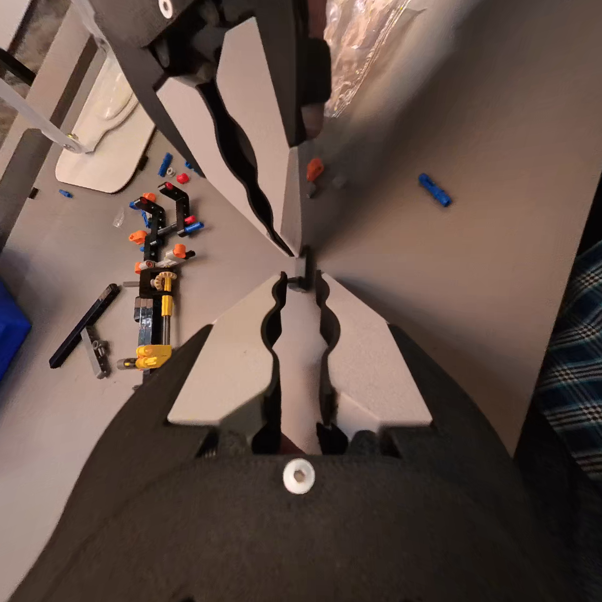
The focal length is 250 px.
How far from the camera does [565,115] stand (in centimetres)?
13.1

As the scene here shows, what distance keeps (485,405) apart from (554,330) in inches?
2.74

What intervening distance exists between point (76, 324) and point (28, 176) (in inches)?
12.05

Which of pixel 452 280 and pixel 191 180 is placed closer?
pixel 452 280

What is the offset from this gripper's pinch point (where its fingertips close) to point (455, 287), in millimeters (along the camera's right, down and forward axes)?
(82, 8, -18)

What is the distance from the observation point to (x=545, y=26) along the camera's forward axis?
0.143 metres

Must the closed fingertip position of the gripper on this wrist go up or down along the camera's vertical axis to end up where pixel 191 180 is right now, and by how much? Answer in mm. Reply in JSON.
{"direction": "up", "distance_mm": 94}

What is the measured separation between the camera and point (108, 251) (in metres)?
0.256

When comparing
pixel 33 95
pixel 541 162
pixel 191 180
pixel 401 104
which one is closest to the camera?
pixel 541 162

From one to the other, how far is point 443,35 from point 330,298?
0.199 meters

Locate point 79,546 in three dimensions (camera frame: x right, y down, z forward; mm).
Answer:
(-38, 42, 44)

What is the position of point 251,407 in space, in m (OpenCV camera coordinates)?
(-0.013, 0.028, 0.067)

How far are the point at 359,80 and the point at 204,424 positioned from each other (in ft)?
0.771

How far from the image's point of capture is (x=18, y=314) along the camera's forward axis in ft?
0.915

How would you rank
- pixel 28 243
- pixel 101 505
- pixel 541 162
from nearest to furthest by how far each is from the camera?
pixel 101 505
pixel 541 162
pixel 28 243

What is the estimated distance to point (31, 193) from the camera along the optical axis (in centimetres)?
34.2

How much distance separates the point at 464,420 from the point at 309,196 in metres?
0.156

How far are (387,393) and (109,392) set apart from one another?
0.787 feet

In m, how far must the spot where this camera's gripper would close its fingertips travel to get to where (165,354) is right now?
0.119

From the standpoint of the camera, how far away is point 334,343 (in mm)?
93

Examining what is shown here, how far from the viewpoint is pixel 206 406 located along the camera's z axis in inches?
2.61

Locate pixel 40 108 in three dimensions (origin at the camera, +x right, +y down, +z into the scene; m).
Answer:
(-0.417, -0.308, 0.405)

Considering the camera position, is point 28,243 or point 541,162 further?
point 28,243

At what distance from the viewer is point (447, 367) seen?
128 millimetres

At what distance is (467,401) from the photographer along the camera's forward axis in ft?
0.220

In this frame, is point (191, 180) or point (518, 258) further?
point (191, 180)

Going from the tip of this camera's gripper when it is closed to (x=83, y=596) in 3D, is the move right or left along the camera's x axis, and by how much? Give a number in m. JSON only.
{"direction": "left", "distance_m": 0.032}
